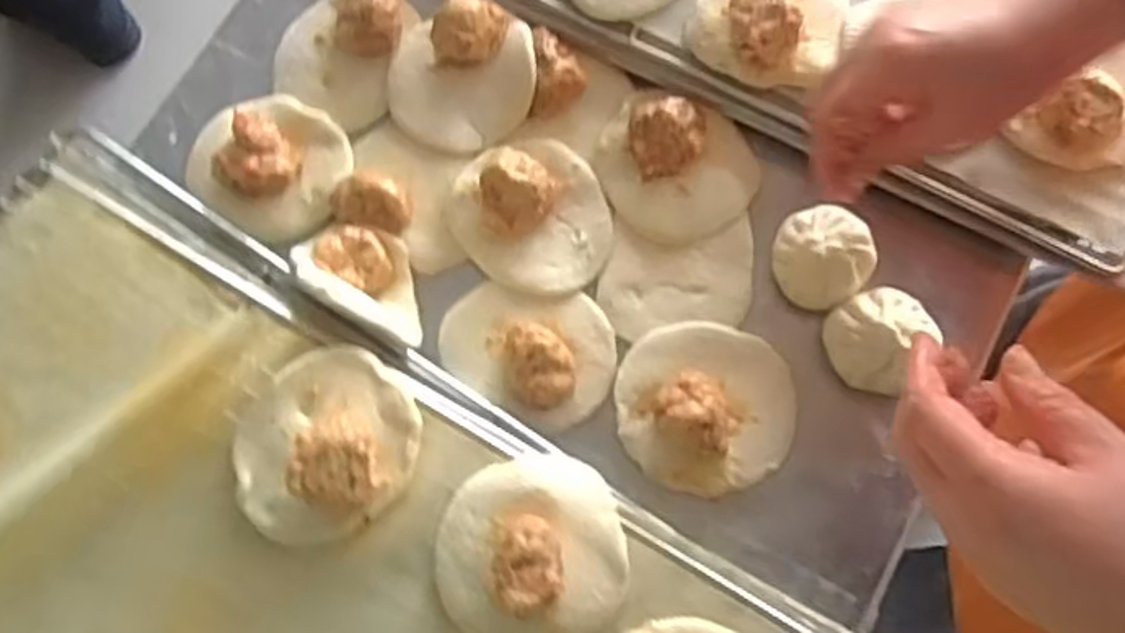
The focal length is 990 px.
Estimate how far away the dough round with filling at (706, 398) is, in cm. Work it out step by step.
Edge pixels: (614, 406), (798, 406)
Actual span ≈ 9.7 cm
Span in the image = 798 − 614 = 184 px
Depth = focal length × actual span / span in the image = 990 × 9.7 / 184 = 52.2 cm
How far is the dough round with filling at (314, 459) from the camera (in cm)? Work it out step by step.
Edge pixels: (323, 346), (323, 545)
Actual span ≈ 9.7 cm
Span in the image = 545 − 346 = 199 px
Depth = focal length × actual span / span in the image = 990 × 9.7 / 199 = 48.3 cm
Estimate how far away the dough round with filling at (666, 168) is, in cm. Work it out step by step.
Edge pixels: (592, 168), (761, 168)
Actual span ≈ 9.7 cm
Span in the image = 761 − 592 = 169 px
Depth = focal length × actual span / span in the image = 990 × 9.7 / 169 = 56.8 cm
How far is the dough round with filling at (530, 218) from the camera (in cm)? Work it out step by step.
Edge pixels: (446, 217), (612, 217)
Actual span ≈ 9.4 cm
Span in the image = 612 − 446 = 166 px
Depth = focal length × actual span / span in the image = 990 × 9.4 / 166 = 56.1 cm
